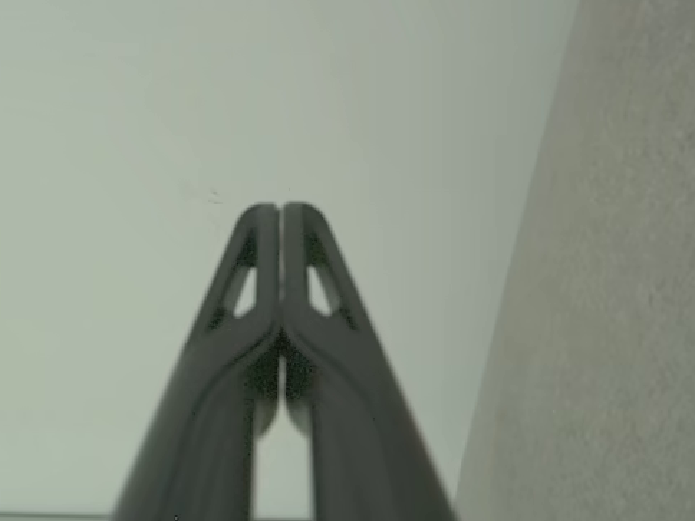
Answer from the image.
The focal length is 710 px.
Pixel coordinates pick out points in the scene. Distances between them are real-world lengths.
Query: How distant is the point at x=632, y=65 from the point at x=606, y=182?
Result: ~5.4 cm.
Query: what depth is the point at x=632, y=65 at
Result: ~29.2 cm.
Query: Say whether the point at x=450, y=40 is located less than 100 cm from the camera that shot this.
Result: Yes.
